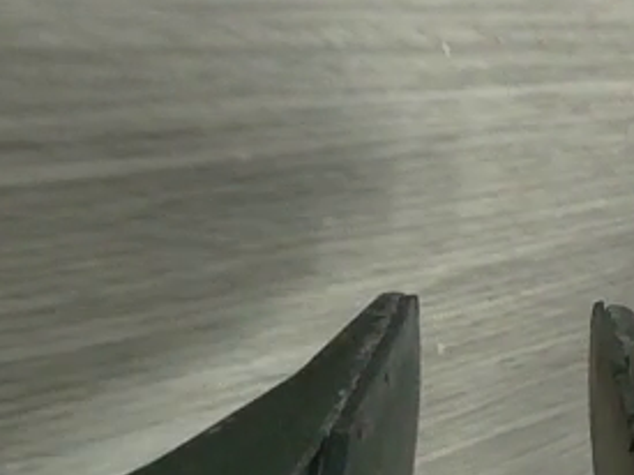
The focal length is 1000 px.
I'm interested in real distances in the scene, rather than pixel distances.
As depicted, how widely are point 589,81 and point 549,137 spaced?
1.4 cm

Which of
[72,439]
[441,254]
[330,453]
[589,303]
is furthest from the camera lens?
[589,303]

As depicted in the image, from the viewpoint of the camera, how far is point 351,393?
10.6 cm

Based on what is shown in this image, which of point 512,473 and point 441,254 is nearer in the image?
point 441,254

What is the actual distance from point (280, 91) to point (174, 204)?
0.021 metres

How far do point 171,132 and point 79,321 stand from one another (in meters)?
0.027

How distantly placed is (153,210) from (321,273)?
0.032 m

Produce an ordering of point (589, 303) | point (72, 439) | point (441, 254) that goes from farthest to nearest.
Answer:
point (589, 303), point (441, 254), point (72, 439)

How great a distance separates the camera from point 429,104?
0.525 feet

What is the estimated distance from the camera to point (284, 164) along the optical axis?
0.484 feet

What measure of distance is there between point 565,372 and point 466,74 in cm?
7.7

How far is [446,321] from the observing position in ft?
0.590

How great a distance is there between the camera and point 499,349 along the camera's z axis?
7.54 inches

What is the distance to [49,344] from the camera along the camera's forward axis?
0.136 metres

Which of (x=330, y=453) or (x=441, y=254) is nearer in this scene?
(x=330, y=453)

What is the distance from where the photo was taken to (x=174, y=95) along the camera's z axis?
0.439 ft

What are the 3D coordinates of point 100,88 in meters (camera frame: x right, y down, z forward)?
(-0.025, -0.018, 0.128)

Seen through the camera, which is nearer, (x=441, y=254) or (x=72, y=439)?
(x=72, y=439)

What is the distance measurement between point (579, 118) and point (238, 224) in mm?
74

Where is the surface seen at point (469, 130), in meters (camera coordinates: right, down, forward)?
(0.026, -0.018, 0.167)

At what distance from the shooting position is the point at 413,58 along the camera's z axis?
155mm

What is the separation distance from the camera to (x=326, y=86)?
5.80 inches

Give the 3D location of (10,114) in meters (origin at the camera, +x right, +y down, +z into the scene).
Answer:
(-0.034, -0.014, 0.123)
